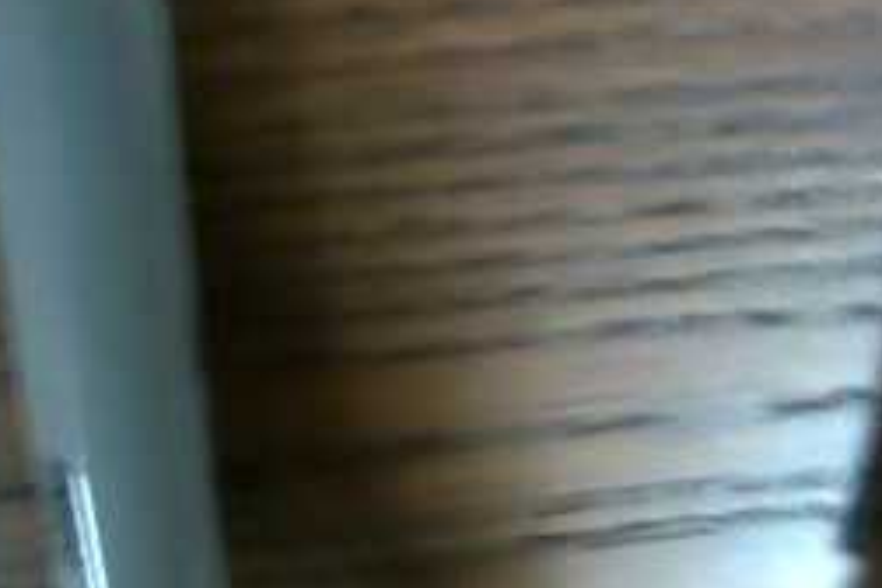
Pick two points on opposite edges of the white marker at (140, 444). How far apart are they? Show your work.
Physical size ~ 1.1 cm
Opposite edges: (35, 462), (204, 434)
Apparent size = sqrt((204 - 35)**2 + (462 - 434)**2) = 171 px
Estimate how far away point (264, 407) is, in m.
0.079
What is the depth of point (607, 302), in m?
0.076
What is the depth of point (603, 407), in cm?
7.9
